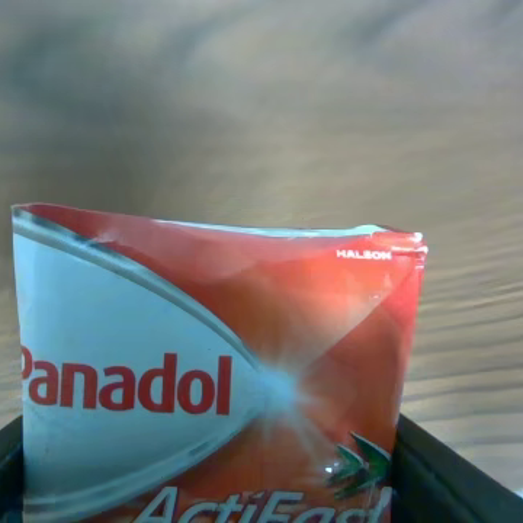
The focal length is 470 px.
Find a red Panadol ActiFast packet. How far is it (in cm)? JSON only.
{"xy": [215, 334], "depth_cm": 7.0}
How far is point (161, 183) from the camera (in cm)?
26.2
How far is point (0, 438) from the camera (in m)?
0.077
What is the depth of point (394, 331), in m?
0.074
